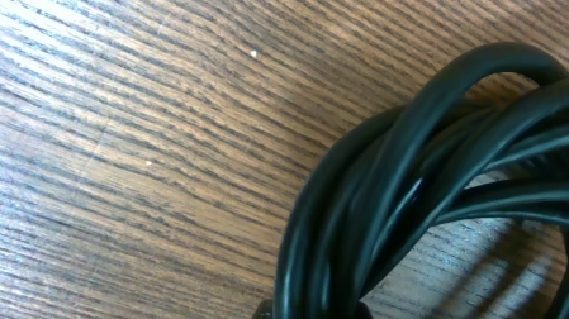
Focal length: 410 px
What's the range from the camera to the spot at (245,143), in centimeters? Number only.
9.5

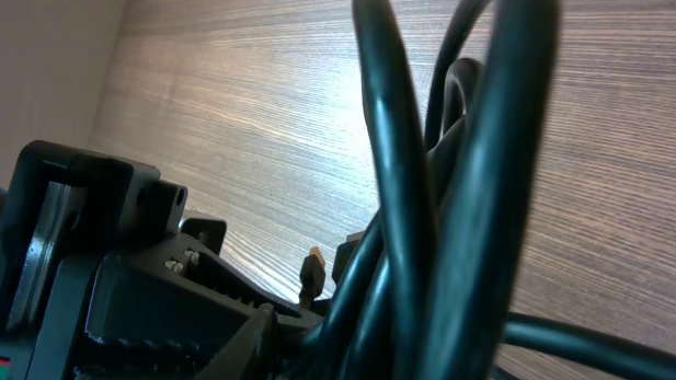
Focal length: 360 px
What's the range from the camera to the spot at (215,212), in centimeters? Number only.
44.5

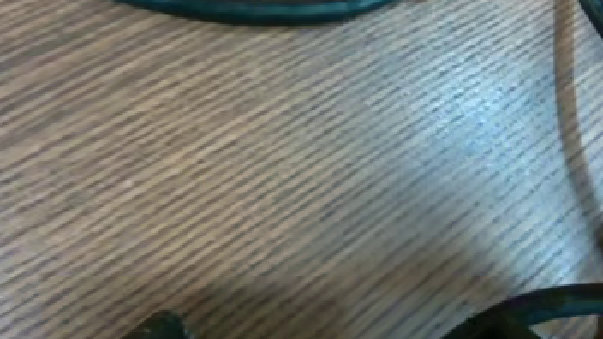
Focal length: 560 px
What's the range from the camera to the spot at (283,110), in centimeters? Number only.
11.8

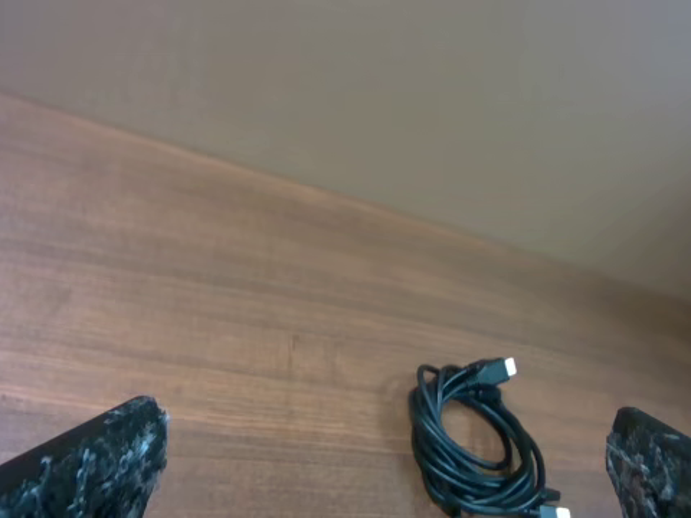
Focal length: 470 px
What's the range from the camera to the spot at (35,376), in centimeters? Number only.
29.2

